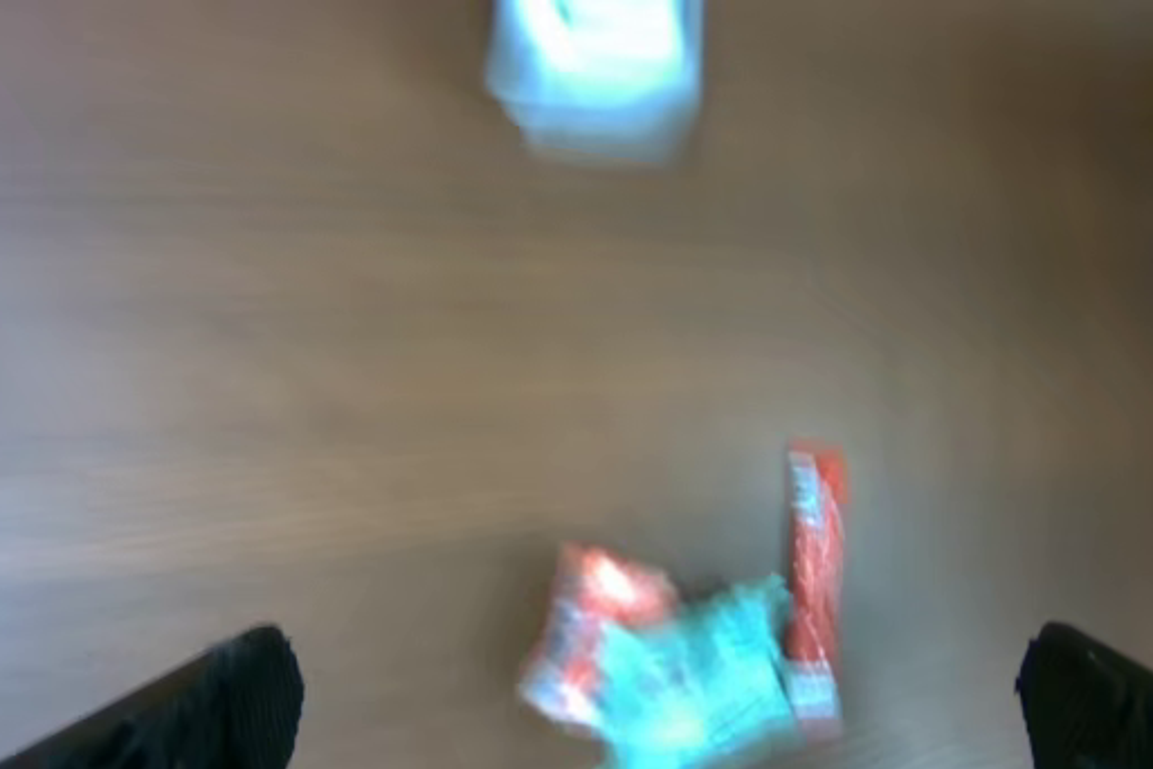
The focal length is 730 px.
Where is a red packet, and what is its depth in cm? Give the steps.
Position in the image: (814, 462)
Endpoints: (813, 736), (817, 446)
Span in the image = sqrt((817 - 813)^2 + (736 - 446)^2) = 290 px
Actual span ≈ 16.6 cm
Distance from the camera = focal length * actual span / span in the image = 730 * 16.6 / 290 = 41.8 cm
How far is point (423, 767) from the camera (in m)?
0.326
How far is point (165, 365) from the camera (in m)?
0.310
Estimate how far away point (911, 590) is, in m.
0.457
